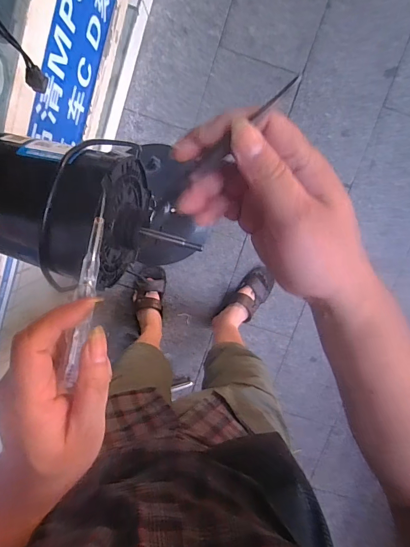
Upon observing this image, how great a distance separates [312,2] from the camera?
4.361ft

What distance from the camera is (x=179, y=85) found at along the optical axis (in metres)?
1.311

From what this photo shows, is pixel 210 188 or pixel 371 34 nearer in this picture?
pixel 210 188

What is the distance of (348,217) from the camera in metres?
0.224

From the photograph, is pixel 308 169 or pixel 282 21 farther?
pixel 282 21

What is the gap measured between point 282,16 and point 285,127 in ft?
4.685

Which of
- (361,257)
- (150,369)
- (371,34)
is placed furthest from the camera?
(371,34)

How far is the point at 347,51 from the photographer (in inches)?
51.27

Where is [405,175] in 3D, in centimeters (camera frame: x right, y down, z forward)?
(77.5, -37.9, 137.6)

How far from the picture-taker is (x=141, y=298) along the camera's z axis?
1374mm

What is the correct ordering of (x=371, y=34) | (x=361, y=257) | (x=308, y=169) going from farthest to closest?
(x=371, y=34)
(x=361, y=257)
(x=308, y=169)

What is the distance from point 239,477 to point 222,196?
296mm

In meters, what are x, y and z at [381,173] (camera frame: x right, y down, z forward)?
(0.700, -0.397, 1.417)

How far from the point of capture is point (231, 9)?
4.256 feet

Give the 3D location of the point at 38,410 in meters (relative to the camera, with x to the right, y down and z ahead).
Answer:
(-0.103, 0.084, 0.220)

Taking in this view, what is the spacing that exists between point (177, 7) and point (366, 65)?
2.363 ft

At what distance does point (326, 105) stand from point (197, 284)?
87.8 centimetres

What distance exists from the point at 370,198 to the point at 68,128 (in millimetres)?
1174

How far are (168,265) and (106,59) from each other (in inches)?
28.15

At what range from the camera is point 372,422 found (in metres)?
0.294

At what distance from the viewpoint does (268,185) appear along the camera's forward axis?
213 millimetres

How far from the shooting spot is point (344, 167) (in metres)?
1.473

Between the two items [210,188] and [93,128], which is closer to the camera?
[210,188]
